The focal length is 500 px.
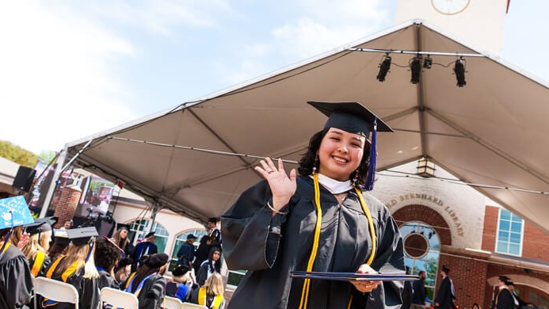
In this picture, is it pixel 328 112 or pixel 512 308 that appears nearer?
pixel 328 112

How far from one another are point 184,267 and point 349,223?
5.98 m

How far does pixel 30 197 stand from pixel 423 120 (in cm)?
919

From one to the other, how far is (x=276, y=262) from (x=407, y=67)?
743cm

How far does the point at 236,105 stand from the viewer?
9456 mm

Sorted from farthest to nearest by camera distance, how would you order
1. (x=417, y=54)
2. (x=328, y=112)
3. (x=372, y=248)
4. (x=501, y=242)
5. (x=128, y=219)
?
(x=128, y=219), (x=501, y=242), (x=417, y=54), (x=328, y=112), (x=372, y=248)

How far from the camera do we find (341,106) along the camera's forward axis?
253 cm

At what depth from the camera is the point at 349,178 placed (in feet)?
8.01

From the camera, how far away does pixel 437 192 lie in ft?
60.3

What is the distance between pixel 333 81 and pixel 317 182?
22.6ft

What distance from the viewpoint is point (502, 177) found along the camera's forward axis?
11.8 m

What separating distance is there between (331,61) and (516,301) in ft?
30.2

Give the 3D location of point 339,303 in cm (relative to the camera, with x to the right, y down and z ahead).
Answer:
(28, 62, 209)

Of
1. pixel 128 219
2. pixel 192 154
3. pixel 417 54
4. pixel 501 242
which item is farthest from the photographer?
pixel 128 219

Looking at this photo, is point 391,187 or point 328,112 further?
point 391,187

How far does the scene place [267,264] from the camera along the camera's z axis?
1.97 meters

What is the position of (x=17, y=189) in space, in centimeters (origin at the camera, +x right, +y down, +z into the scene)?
(-631, 85, 1362)

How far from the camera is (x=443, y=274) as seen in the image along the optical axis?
57.2 feet

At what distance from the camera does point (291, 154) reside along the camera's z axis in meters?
12.9

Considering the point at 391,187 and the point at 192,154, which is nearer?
the point at 192,154

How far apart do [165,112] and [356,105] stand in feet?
23.5

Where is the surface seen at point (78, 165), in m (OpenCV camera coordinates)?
(-4.10, 0.22, 11.42)

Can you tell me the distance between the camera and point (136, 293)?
664cm
